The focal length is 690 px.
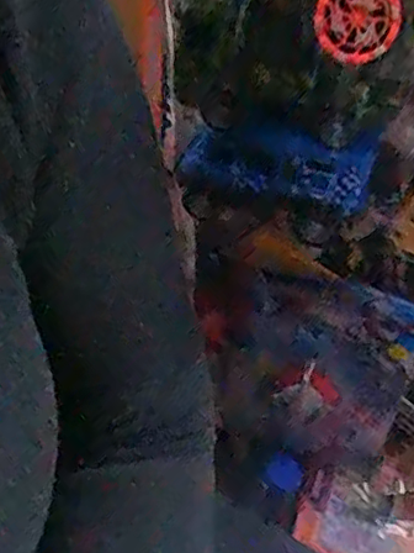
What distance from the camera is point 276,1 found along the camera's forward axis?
1.228 ft

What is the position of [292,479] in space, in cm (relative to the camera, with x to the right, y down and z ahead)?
(9.3, 22.1, 74.9)

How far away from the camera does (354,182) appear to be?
0.442 m

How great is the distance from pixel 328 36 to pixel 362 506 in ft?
1.713

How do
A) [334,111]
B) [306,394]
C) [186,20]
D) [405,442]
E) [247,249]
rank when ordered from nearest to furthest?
[334,111] → [186,20] → [247,249] → [306,394] → [405,442]

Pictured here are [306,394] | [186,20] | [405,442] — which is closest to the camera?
[186,20]

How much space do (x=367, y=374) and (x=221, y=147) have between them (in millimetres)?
258

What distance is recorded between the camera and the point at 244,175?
1.530ft

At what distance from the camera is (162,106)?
475mm

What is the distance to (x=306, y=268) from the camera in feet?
1.789

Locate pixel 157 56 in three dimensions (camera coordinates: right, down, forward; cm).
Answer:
(-3.4, -14.8, 46.3)

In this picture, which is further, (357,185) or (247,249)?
(247,249)

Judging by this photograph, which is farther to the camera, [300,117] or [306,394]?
[306,394]

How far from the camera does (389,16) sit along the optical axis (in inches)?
13.10

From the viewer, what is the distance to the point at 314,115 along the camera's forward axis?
400 mm

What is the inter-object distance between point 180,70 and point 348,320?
0.253 m

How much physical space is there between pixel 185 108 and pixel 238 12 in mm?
80

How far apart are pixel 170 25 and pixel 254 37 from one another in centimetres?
8.2

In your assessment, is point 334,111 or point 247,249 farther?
point 247,249

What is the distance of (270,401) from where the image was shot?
647 millimetres

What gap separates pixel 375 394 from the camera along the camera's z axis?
1.999ft

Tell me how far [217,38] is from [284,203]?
0.398 ft

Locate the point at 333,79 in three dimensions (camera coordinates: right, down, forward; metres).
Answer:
(0.067, -0.105, 0.367)
